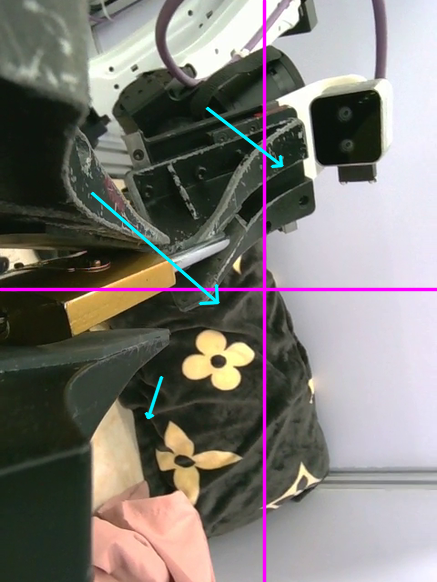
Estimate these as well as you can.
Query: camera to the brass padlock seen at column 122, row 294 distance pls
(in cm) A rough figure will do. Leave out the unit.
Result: 10
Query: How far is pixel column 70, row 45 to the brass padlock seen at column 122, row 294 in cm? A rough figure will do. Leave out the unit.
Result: 7
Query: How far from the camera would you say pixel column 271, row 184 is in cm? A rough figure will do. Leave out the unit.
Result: 23
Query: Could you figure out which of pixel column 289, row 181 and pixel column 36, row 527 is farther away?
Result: pixel column 289, row 181
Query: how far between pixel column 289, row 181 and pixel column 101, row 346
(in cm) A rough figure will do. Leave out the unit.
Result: 18
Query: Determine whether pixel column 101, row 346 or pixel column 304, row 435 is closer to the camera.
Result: pixel column 101, row 346
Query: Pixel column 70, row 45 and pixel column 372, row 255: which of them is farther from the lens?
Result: pixel column 372, row 255
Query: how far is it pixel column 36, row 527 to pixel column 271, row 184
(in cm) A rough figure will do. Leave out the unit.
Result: 22
